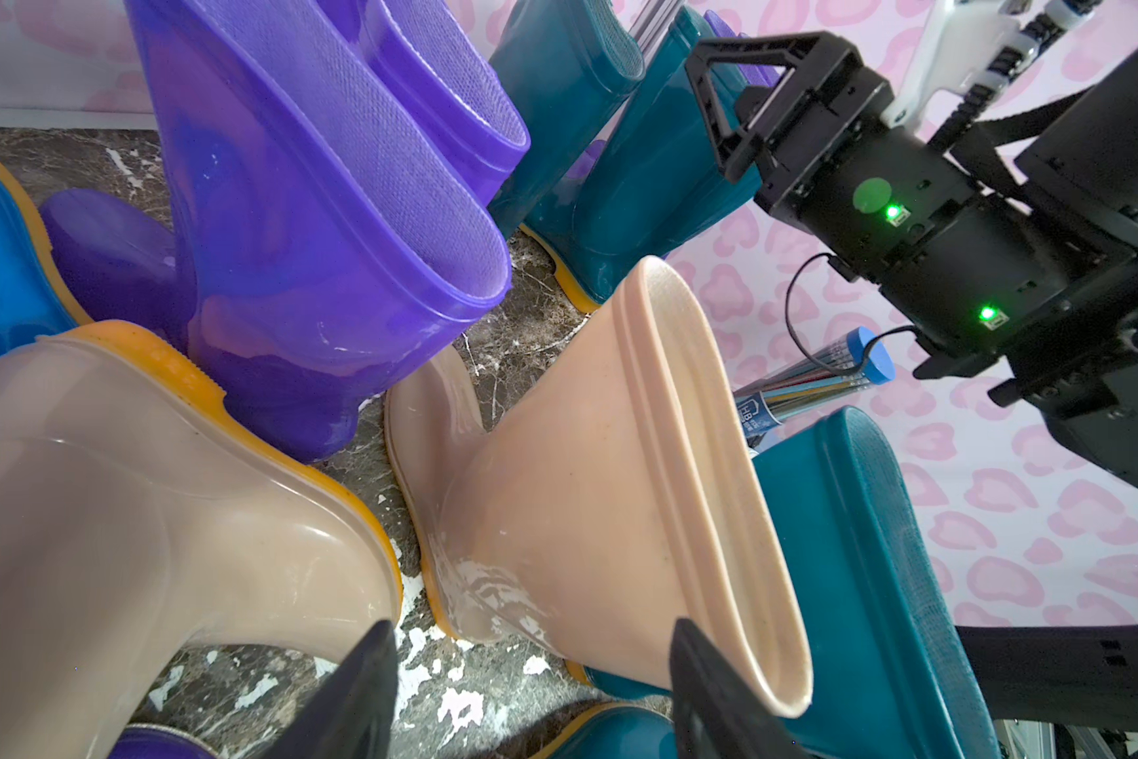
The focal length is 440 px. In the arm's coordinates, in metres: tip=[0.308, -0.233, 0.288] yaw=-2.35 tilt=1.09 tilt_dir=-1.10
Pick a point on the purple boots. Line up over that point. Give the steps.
Purple boots: at (325, 223)
Where the gripper would land: (323, 659)
Error right in the image ≈ -0.063 m
Error up in the image ≈ 0.114 m
Image right, in the arm's axes = (cos(yaw), sin(yaw)) = (cos(-2.35), sin(-2.35)) = (-0.703, -0.711)
Image up, in the arm's axes = (-sin(yaw), cos(yaw)) = (0.711, -0.703)
Move = error right · image right + error up · image up = -0.063 · (-0.703, -0.711) + 0.114 · (0.711, -0.703) = (0.125, -0.035) m
Goal = tip + move = (0.308, -0.233) + (0.125, -0.035) = (0.433, -0.268) m
Distance to move = √(0.125² + (-0.035)²) = 0.130 m
Lined up to begin with (within 0.02 m)? 0.130 ≥ 0.02, so no
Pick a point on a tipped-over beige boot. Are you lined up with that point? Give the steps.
Tipped-over beige boot: at (120, 489)
Where the gripper would land: (323, 659)
Error right in the image ≈ -0.109 m
Error up in the image ≈ 0.054 m
Image right, in the arm's axes = (cos(yaw), sin(yaw)) = (cos(-2.35), sin(-2.35)) = (-0.703, -0.711)
Image up, in the arm's axes = (-sin(yaw), cos(yaw)) = (0.711, -0.703)
Move = error right · image right + error up · image up = -0.109 · (-0.703, -0.711) + 0.054 · (0.711, -0.703) = (0.115, 0.040) m
Goal = tip + move = (0.308, -0.233) + (0.115, 0.040) = (0.423, -0.193) m
Distance to move = √(0.115² + 0.040²) = 0.122 m
Lined up (within 0.02 m)? 0.122 ≥ 0.02, so no
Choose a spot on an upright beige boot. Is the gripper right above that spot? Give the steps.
Upright beige boot: at (598, 489)
Where the gripper would land: (323, 659)
Error right in the image ≈ 0.063 m
Error up in the image ≈ 0.057 m
Image right, in the arm's axes = (cos(yaw), sin(yaw)) = (cos(-2.35), sin(-2.35)) = (-0.703, -0.711)
Image up, in the arm's axes = (-sin(yaw), cos(yaw)) = (0.711, -0.703)
Move = error right · image right + error up · image up = 0.063 · (-0.703, -0.711) + 0.057 · (0.711, -0.703) = (-0.004, -0.085) m
Goal = tip + move = (0.308, -0.233) + (-0.004, -0.085) = (0.304, -0.318) m
Distance to move = √((-0.004)² + (-0.085)²) = 0.085 m
Lined up (within 0.02 m)? 0.085 ≥ 0.02, so no
